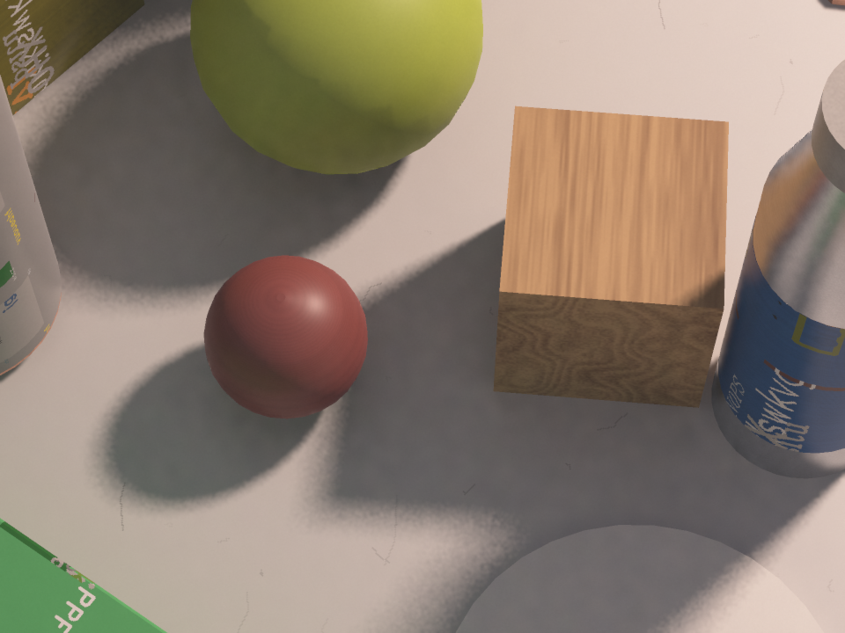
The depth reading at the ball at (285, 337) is 49.8cm.
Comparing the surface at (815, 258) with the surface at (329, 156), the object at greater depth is the surface at (329, 156).
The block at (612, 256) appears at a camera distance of 49.2cm.
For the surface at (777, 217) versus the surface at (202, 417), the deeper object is the surface at (202, 417).
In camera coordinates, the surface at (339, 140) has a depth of 52.2cm.
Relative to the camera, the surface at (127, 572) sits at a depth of 51.0cm.
